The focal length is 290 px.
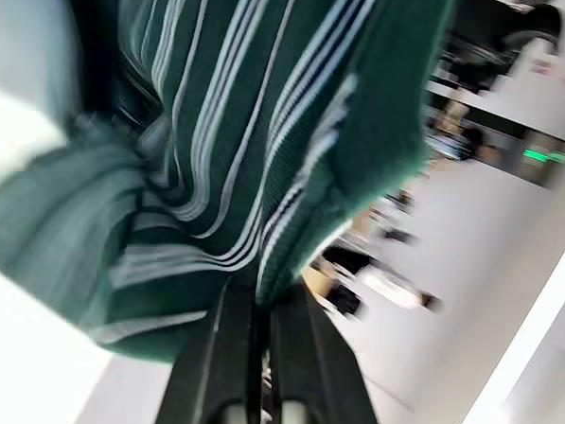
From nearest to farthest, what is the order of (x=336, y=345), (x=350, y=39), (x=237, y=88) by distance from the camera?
(x=336, y=345) < (x=350, y=39) < (x=237, y=88)

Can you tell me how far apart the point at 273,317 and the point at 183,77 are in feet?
0.39

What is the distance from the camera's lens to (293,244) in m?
0.07

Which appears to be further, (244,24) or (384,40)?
(244,24)

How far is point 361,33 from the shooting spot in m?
0.08

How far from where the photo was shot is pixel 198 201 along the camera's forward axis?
0.425 ft

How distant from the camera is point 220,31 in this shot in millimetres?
121

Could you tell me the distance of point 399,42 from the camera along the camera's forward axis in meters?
0.08

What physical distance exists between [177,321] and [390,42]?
10.8 centimetres

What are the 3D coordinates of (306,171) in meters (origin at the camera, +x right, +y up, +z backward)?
(0.006, 0.010, -0.075)

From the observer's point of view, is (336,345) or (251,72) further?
(251,72)

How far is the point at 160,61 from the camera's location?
14.6cm

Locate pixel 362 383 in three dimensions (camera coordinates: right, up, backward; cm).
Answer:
(1.6, -3.4, -5.5)

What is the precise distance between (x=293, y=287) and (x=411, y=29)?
0.240ft

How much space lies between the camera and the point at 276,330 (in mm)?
63

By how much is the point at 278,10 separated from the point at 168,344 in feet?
0.39

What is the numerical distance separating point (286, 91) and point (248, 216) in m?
0.05

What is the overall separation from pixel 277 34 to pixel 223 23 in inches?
1.23

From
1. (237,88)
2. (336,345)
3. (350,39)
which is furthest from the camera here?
(237,88)

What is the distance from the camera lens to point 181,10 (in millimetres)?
133

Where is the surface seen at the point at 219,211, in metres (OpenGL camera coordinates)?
(-0.027, 0.000, -0.122)

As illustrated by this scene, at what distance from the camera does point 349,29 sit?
3.35 inches

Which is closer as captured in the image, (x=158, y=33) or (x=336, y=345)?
(x=336, y=345)
